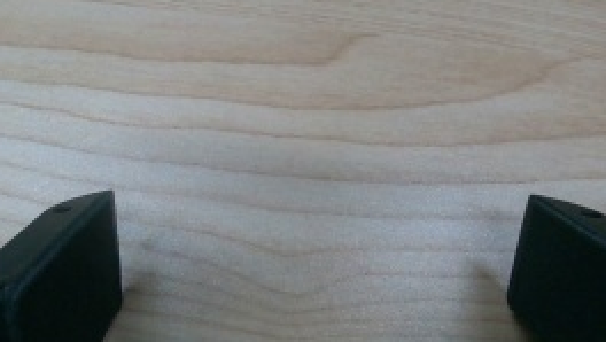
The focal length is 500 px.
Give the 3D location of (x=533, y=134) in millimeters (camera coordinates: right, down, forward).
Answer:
(55, -9, 125)

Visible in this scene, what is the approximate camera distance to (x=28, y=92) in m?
0.123

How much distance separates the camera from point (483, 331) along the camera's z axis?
9.9 cm

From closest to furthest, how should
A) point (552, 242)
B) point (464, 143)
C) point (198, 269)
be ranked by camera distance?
point (552, 242) → point (198, 269) → point (464, 143)

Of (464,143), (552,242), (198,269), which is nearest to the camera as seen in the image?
(552,242)

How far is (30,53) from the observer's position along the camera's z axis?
130mm

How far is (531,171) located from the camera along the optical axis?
12.0 cm

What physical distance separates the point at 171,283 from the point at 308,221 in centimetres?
3.2

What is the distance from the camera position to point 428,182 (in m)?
0.116

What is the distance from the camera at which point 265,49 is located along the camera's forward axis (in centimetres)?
13.5

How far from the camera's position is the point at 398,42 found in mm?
138

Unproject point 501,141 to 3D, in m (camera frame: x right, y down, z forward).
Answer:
(0.047, -0.007, 0.123)

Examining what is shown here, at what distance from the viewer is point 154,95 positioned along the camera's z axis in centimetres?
12.5

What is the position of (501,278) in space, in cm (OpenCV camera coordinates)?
(4.1, 2.3, 10.5)

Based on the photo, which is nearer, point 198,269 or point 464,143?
point 198,269

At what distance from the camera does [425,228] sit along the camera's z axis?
110mm

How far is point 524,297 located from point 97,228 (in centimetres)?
7.7

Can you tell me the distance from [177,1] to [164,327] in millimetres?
93

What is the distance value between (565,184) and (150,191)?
0.095 meters

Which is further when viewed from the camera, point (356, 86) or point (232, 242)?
point (356, 86)

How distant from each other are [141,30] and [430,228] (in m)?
0.092

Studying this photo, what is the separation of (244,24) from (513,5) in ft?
0.250

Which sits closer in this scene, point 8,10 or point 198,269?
point 198,269
